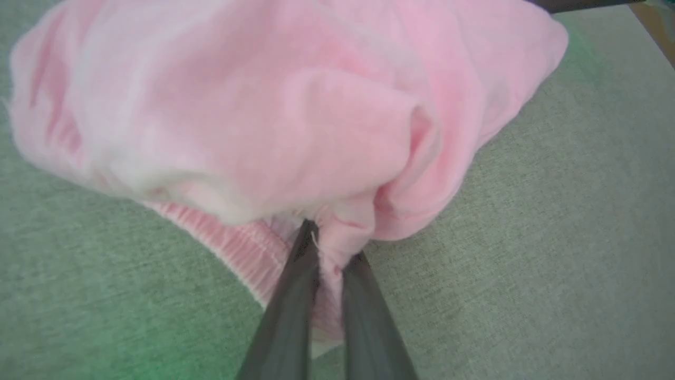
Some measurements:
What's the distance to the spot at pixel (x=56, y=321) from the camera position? ~6.8 cm.
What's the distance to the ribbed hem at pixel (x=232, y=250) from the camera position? ~8.2 cm.
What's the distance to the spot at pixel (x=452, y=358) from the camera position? ~9.8 cm.
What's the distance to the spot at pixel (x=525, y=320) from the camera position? ~11.3 cm.
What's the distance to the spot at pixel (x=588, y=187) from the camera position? ~14.8 cm.
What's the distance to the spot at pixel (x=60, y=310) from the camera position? ~6.9 cm.
